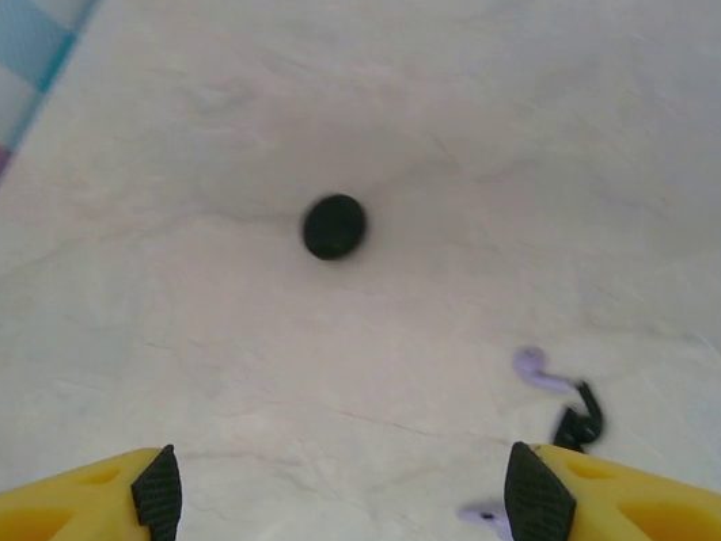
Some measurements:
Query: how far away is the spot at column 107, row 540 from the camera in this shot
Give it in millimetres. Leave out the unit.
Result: 65
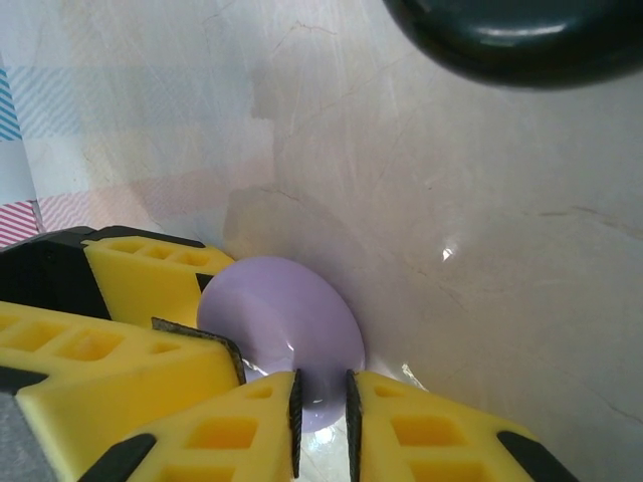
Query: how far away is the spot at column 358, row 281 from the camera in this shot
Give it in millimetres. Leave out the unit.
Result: 97
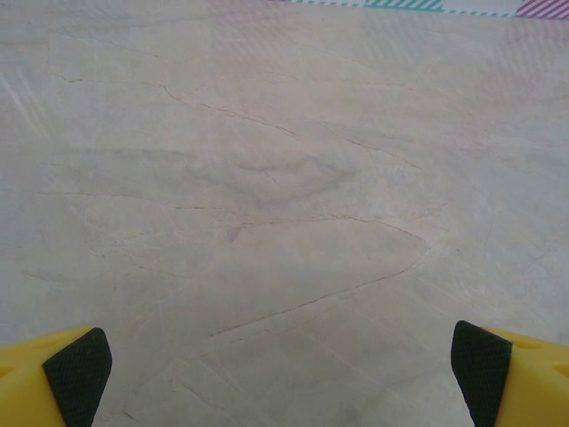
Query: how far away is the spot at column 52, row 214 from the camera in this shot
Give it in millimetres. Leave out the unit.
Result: 180
